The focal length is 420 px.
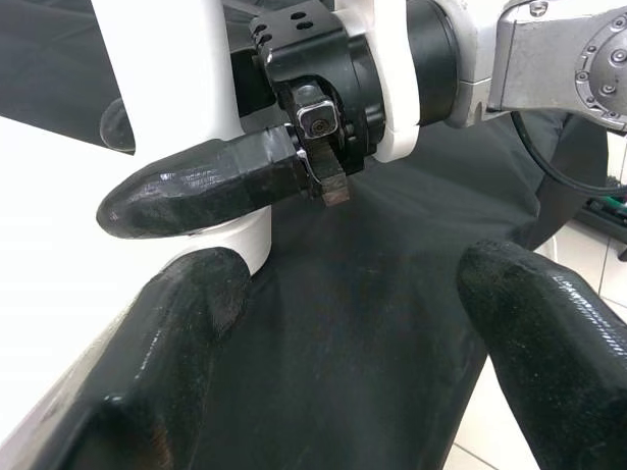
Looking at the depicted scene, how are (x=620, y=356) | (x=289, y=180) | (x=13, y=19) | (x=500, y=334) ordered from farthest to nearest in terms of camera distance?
(x=13, y=19) → (x=289, y=180) → (x=500, y=334) → (x=620, y=356)

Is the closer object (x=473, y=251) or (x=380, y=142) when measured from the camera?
(x=473, y=251)

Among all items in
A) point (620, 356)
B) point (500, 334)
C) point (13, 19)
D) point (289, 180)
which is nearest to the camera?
point (620, 356)

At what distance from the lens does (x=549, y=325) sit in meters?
0.067

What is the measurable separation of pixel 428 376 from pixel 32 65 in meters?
0.308

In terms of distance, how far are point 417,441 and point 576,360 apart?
4.66 inches

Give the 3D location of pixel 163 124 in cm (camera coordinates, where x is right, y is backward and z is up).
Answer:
(-5.0, -13.8, 3.7)

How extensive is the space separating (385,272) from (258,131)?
109mm

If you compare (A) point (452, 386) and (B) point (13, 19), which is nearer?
(A) point (452, 386)

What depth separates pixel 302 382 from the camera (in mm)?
171

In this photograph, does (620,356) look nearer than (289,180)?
Yes

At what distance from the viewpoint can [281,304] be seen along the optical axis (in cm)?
19.4

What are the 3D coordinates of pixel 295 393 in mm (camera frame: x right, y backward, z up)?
(-8, -168, -64)

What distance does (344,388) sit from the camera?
0.171 metres

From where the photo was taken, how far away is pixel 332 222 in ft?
0.754

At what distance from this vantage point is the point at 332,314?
0.193 metres

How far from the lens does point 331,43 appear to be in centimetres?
12.6

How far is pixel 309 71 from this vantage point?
12.6 cm

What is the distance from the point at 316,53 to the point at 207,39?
0.117 ft

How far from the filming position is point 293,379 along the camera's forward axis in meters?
0.171

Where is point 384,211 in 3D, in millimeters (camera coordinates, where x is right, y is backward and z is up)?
(41, -238, 14)

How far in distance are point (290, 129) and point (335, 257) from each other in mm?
98
